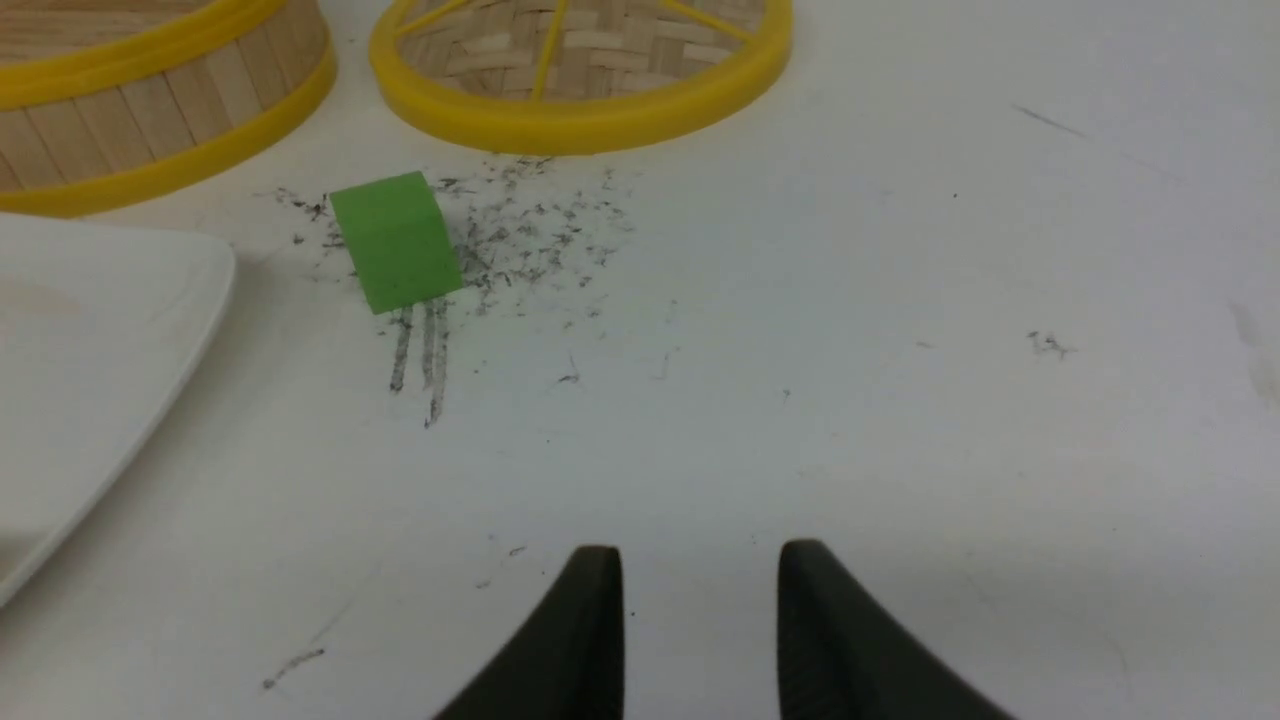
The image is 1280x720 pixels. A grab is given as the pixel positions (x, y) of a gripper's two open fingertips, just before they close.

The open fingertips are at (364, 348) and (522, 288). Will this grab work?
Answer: No

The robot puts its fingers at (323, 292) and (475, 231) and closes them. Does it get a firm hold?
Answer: Yes

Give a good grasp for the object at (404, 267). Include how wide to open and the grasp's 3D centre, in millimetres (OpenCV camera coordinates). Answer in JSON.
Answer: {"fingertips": [[326, 284], [475, 240]], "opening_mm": 57, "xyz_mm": [-98, -44, 346]}

